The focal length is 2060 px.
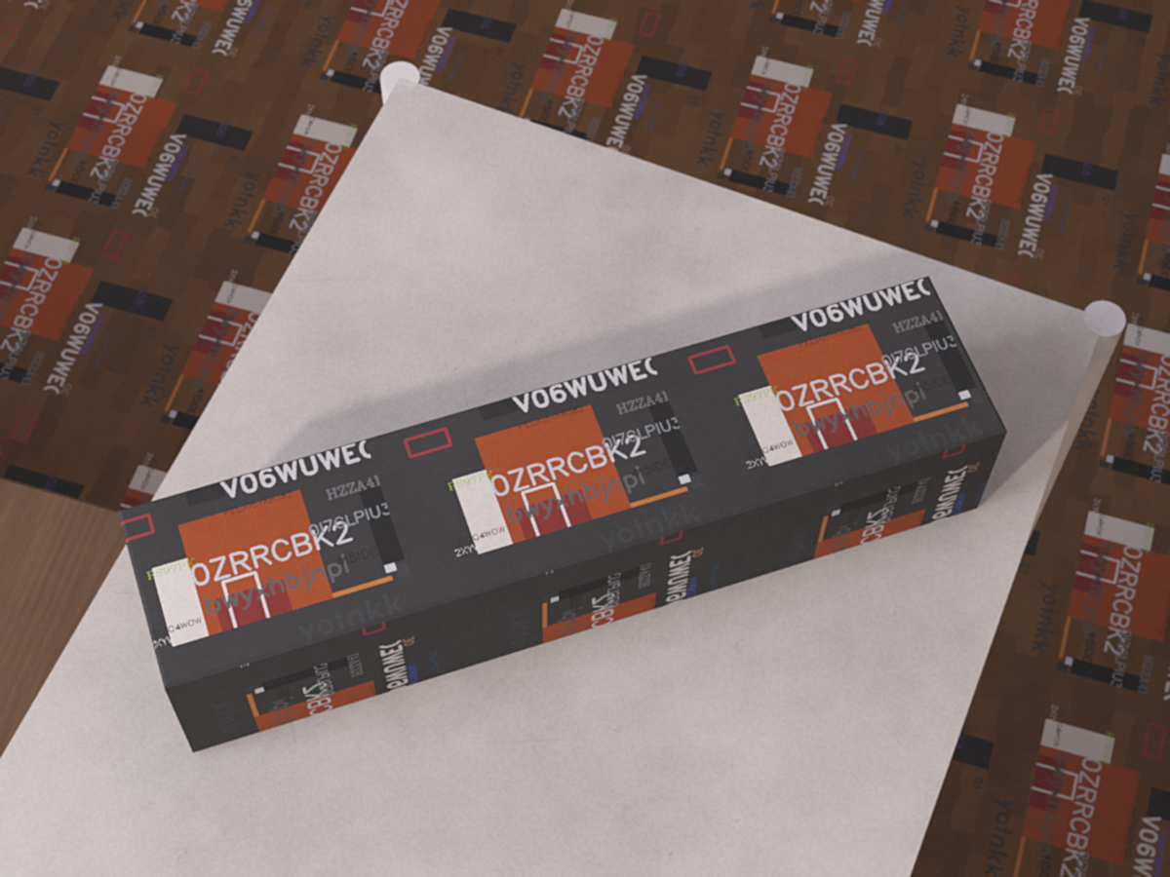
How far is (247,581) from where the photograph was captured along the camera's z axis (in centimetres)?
44.8

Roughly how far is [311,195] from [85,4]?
316 mm

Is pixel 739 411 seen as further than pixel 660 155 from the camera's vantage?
No

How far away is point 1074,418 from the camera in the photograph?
1.854 feet

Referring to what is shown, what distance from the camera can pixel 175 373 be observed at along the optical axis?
5.760 ft

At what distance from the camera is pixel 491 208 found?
54.5 cm

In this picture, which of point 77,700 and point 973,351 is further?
point 973,351

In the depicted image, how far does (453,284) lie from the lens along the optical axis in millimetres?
533

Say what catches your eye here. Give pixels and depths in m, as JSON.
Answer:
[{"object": "box", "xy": [558, 511], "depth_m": 0.457}]

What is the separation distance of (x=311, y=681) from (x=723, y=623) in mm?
99

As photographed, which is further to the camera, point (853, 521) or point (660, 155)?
point (660, 155)

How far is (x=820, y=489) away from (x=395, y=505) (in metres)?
0.10

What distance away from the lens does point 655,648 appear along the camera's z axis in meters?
0.48

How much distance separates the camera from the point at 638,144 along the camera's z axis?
1.88 m

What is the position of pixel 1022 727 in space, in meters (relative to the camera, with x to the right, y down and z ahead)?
(0.341, 0.225, 1.608)

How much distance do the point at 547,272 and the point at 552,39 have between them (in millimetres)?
1440

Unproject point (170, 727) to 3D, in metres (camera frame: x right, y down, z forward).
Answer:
(-0.095, 0.066, 0.474)

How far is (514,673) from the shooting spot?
481mm
